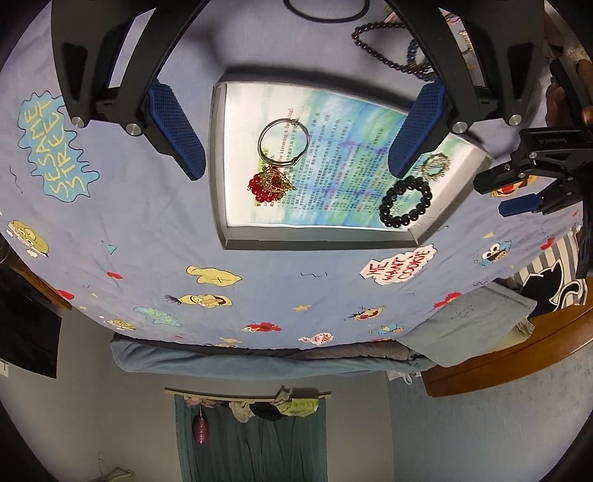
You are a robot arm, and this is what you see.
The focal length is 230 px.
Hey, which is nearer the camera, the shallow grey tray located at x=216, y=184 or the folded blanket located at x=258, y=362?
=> It looks like the shallow grey tray is nearer.
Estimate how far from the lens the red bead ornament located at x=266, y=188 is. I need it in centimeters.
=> Depth: 23.1 centimeters.
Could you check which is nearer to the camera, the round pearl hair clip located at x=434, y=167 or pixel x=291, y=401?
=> the round pearl hair clip located at x=434, y=167
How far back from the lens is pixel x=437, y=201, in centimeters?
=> Its depth is about 28.5 centimeters.
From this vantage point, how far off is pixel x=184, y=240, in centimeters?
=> Its depth is about 29.3 centimeters.
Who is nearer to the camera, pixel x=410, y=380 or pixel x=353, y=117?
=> Pixel x=353, y=117 is closest.
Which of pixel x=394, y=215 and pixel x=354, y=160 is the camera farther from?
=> I'd go with pixel x=394, y=215.
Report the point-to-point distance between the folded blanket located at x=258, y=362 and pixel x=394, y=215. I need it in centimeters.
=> It comes to 98.9 centimeters.
